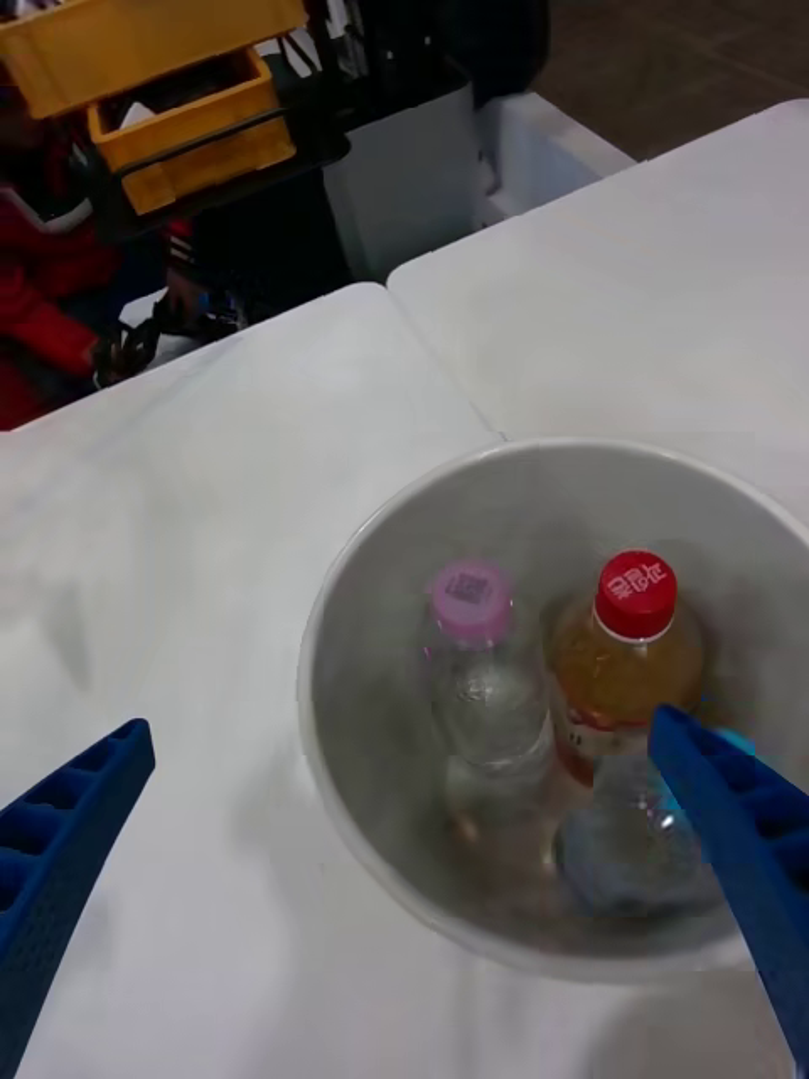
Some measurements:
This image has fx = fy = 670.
Counting the pink cap at 472,601 and the bottle at 607,668, how many lie further left in the image than the bottle at 607,668: none or one? -> one
Seen from the camera, is the motion left or right when the hand shifts sideways from where the bottle at 607,668 is to where the pink cap at 472,601 is? -> left
